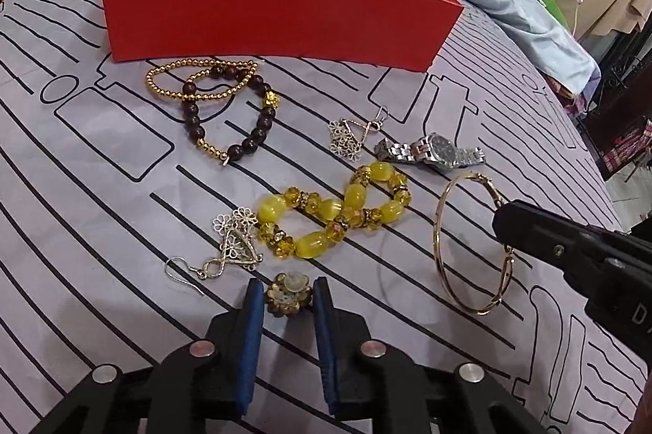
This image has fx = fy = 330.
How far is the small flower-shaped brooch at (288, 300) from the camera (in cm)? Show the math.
Physical size ≈ 1.8 cm
Opposite edges: (288, 272), (288, 316)
Apparent size = 316 − 272 = 44 px
Distance = focal length × physical size ÷ apparent size = 330 × 1.8 ÷ 44 = 13.5 cm
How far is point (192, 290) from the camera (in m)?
0.12
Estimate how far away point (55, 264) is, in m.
0.11
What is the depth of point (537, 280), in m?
0.16
